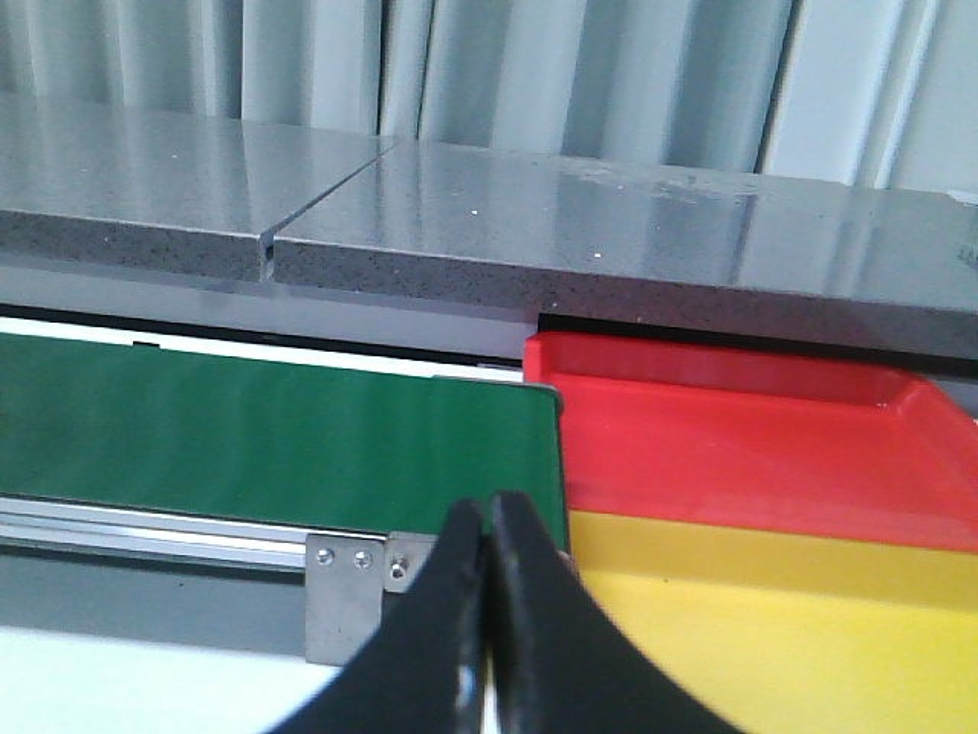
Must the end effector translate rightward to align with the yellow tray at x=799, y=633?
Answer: yes
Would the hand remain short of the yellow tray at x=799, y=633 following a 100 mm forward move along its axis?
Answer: yes
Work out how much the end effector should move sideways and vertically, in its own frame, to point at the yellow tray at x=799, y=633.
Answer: 150 mm to the right, 190 mm down
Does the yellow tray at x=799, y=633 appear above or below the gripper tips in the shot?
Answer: below
